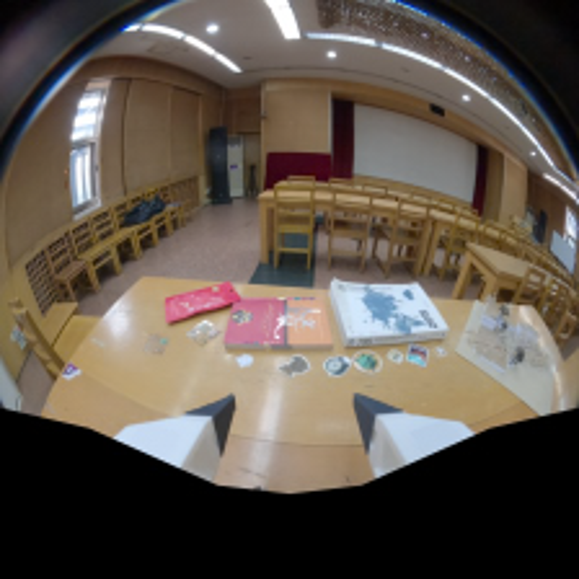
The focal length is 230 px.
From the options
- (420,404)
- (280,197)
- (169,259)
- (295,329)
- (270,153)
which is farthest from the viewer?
(270,153)

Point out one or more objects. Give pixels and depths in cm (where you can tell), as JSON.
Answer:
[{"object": "red packet", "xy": [200, 303], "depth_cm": 56.5}, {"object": "clear plastic sheet", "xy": [507, 342]}, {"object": "white screen", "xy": [414, 153], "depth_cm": 498.1}, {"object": "larger white book", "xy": [383, 311], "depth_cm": 51.6}, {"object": "wooden worktop", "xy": [298, 427], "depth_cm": 31.4}]

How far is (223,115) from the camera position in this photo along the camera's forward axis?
4594 mm

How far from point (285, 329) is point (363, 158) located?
21.812ft

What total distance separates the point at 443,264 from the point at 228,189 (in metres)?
4.89

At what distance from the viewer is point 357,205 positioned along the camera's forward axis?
1.85 metres

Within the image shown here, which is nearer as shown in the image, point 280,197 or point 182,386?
point 182,386

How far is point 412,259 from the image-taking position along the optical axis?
2.23 metres

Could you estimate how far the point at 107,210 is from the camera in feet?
6.96

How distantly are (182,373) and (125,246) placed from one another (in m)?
3.25

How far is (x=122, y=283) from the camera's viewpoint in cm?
203.7

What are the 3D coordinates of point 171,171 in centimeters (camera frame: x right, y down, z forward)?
(-229.8, -233.1, 351.4)

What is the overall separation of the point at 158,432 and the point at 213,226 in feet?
12.77

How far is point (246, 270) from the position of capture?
2.26 meters

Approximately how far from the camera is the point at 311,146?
4673 millimetres

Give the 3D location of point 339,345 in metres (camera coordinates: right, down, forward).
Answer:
(0.108, 0.116, 0.470)

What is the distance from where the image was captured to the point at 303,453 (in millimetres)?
275
